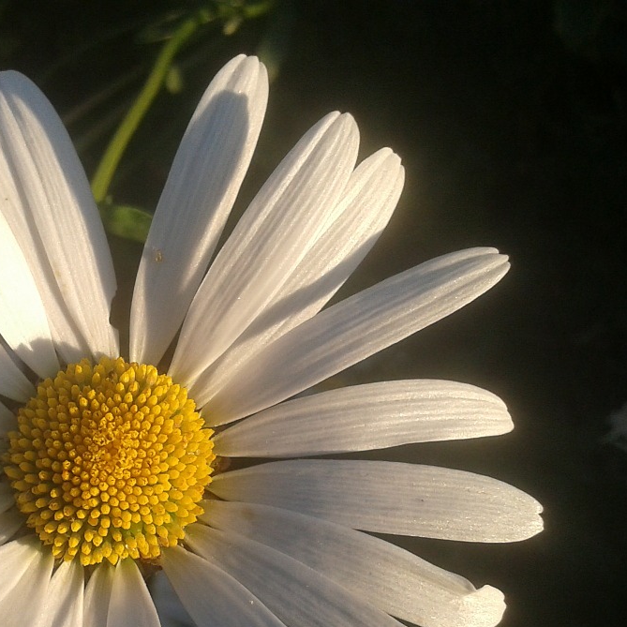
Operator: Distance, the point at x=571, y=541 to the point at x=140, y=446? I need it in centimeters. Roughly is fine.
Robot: 5 centimetres
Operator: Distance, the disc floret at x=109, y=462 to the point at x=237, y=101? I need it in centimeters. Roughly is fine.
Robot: 3 centimetres
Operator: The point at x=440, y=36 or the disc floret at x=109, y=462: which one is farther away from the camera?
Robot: the point at x=440, y=36
